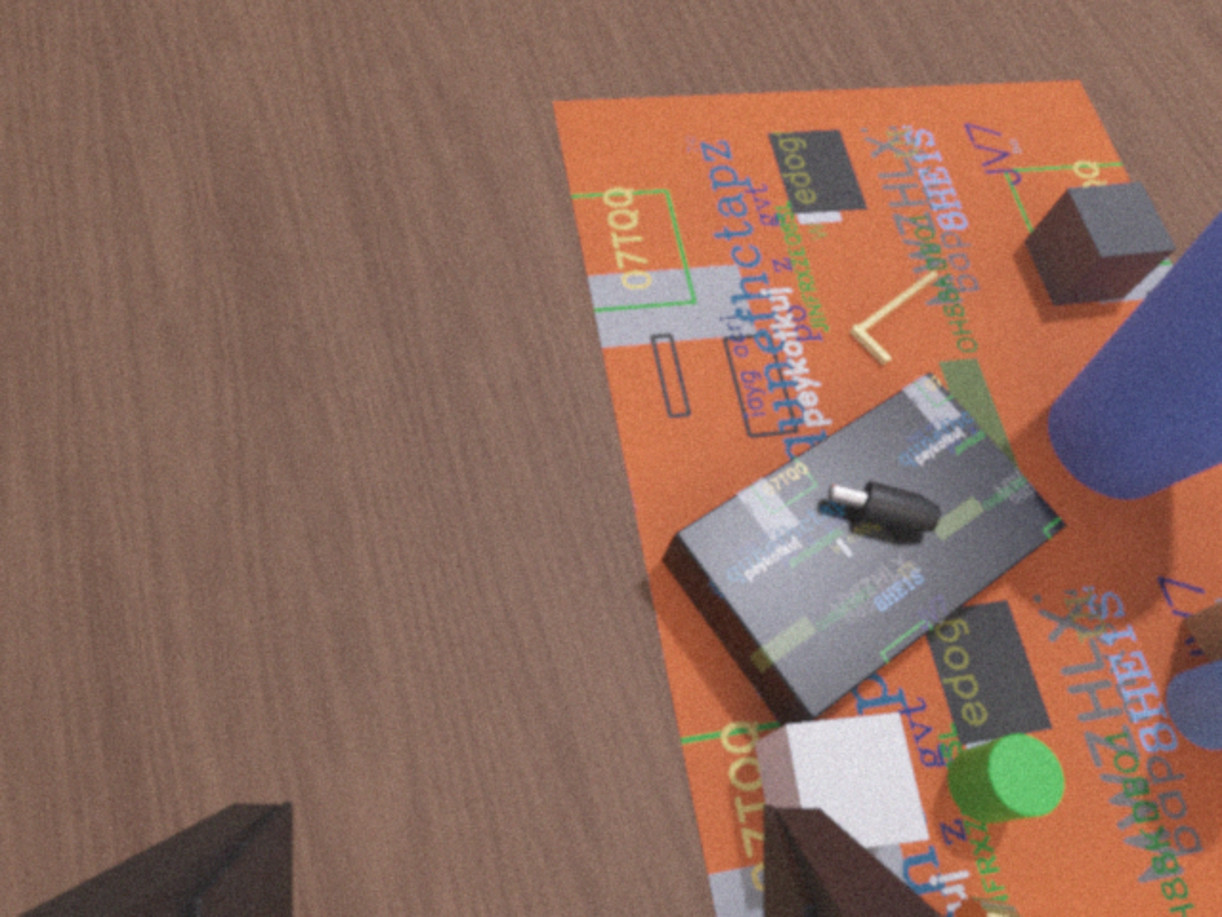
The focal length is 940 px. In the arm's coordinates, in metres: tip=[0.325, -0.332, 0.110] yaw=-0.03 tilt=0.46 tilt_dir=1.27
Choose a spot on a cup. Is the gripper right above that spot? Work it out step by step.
Cup: pixel (1152, 386)
Going straight down, the gripper lands at: (506, 878)
Offset right in the image ~ 0.186 m
Offset up in the image ~ 0.135 m
Image right, in the arm's axes = (cos(yaw), sin(yaw)) = (cos(-0.03), sin(-0.03)) = (1.000, -0.030)
Image up, in the arm's axes = (-sin(yaw), cos(yaw)) = (0.030, 1.000)
Move = offset right * image right + offset up * image up = 0.186 * (1.000, -0.030) + 0.135 * (0.030, 1.000) = (0.190, 0.129) m
Goal = tip + move = (0.325, -0.332) + (0.190, 0.129) = (0.515, -0.203) m
Distance to move = sqrt(0.190**2 + 0.129**2) = 0.230 m
Lined up (within 0.02 m)? 0.230 >= 0.02, so no
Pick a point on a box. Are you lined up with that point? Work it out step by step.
Box: pixel (850, 575)
Going straight down, the gripper lands at: (506, 878)
Offset right in the image ~ 0.098 m
Offset up in the image ~ 0.082 m
Image right, in the arm's axes = (cos(yaw), sin(yaw)) = (cos(-0.03), sin(-0.03)) = (1.000, -0.030)
Image up, in the arm's axes = (-sin(yaw), cos(yaw)) = (0.030, 1.000)
Move = offset right * image right + offset up * image up = 0.098 * (1.000, -0.030) + 0.082 * (0.030, 1.000) = (0.100, 0.079) m
Goal = tip + move = (0.325, -0.332) + (0.100, 0.079) = (0.425, -0.253) m
Distance to move = sqrt(0.100**2 + 0.079**2) = 0.127 m
Lined up (within 0.02 m)? 0.127 >= 0.02, so no
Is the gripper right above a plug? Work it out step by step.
Plug: pixel (888, 507)
Going straight down, the gripper lands at: (506, 878)
Offset right in the image ~ 0.107 m
Offset up in the image ~ 0.100 m
Image right, in the arm's axes = (cos(yaw), sin(yaw)) = (cos(-0.03), sin(-0.03)) = (1.000, -0.030)
Image up, in the arm's axes = (-sin(yaw), cos(yaw)) = (0.030, 1.000)
Move = offset right * image right + offset up * image up = 0.107 * (1.000, -0.030) + 0.100 * (0.030, 1.000) = (0.110, 0.097) m
Goal = tip + move = (0.325, -0.332) + (0.110, 0.097) = (0.435, -0.235) m
Distance to move = sqrt(0.110**2 + 0.097**2) = 0.147 m
Lined up (within 0.02 m)? 0.147 >= 0.02, so no
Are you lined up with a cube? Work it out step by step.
Cube: pixel (846, 776)
Going straight down, the gripper lands at: (506, 878)
Offset right in the image ~ 0.087 m
Offset up in the image ~ 0.025 m
Image right, in the arm's axes = (cos(yaw), sin(yaw)) = (cos(-0.03), sin(-0.03)) = (1.000, -0.030)
Image up, in the arm's axes = (-sin(yaw), cos(yaw)) = (0.030, 1.000)
Move = offset right * image right + offset up * image up = 0.087 * (1.000, -0.030) + 0.025 * (0.030, 1.000) = (0.088, 0.022) m
Goal = tip + move = (0.325, -0.332) + (0.088, 0.022) = (0.413, -0.310) m
Distance to move = sqrt(0.088**2 + 0.022**2) = 0.091 m
Lined up (within 0.02 m)? 0.091 >= 0.02, so no
